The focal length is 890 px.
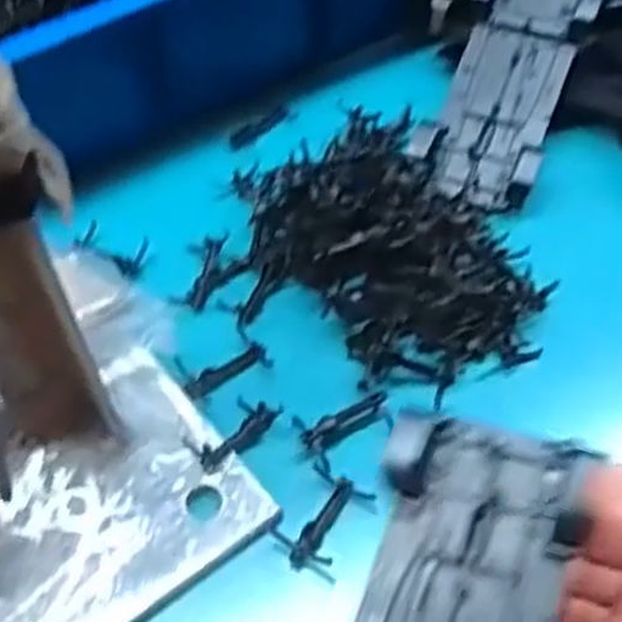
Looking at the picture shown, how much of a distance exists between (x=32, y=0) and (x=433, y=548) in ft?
1.49

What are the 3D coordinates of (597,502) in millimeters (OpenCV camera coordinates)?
(102, 68, 316)

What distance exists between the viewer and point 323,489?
447mm

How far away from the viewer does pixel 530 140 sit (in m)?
0.57

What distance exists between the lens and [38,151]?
0.32 m

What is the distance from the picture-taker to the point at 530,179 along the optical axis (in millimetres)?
535

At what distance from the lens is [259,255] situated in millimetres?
533

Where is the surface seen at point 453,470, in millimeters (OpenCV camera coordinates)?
(57, 64, 356)

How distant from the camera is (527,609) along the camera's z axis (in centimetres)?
31.6

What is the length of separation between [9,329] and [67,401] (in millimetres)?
62

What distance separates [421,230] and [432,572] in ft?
0.69

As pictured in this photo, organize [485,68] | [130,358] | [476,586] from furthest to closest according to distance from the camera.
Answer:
1. [485,68]
2. [130,358]
3. [476,586]

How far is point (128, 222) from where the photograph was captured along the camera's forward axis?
560 millimetres

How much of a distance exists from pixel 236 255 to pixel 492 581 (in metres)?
0.27

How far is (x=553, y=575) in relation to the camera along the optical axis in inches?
12.63

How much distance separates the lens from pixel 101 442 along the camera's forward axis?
463 mm

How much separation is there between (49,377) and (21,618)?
11.5cm

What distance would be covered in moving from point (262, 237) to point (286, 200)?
0.121ft

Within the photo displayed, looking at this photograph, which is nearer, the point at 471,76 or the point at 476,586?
the point at 476,586

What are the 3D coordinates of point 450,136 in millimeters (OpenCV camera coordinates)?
(89, -111, 573)

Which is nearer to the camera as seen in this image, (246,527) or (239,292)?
(246,527)

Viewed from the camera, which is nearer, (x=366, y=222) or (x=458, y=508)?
(x=458, y=508)

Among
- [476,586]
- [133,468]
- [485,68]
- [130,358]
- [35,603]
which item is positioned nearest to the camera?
[476,586]
